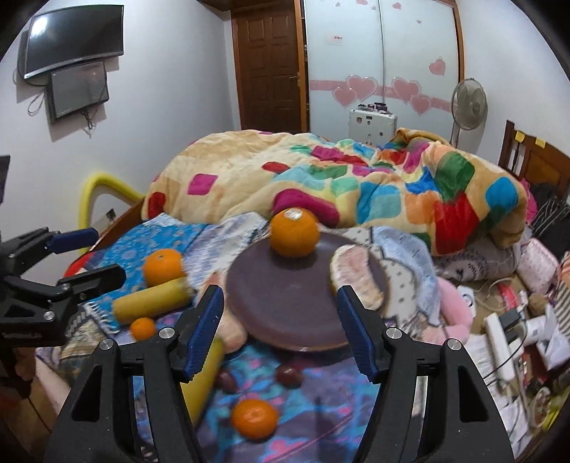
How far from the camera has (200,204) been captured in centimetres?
59.1

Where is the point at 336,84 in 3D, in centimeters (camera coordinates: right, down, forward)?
(51.6, -134.5, 157.1)

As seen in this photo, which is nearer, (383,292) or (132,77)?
(383,292)

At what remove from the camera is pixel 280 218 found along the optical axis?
0.962 ft

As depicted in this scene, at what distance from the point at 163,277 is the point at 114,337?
0.11 meters

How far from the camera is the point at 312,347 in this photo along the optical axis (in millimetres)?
180

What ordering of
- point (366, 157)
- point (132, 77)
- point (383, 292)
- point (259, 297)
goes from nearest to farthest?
point (383, 292)
point (259, 297)
point (366, 157)
point (132, 77)

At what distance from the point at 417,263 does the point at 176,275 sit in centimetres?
41.7

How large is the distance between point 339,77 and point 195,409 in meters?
2.17

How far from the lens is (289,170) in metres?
0.58

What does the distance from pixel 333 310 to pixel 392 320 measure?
0.07 m

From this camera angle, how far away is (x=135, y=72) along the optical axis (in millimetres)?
979

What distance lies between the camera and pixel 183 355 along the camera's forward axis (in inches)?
2.47

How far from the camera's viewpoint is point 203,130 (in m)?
2.00

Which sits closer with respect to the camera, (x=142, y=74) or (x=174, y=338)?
(x=174, y=338)

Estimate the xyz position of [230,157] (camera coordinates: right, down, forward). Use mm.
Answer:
(-169, -279, 737)

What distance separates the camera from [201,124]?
76.54 inches

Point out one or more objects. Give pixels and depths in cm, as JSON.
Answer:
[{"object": "brown plate", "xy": [285, 306], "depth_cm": 23.9}]
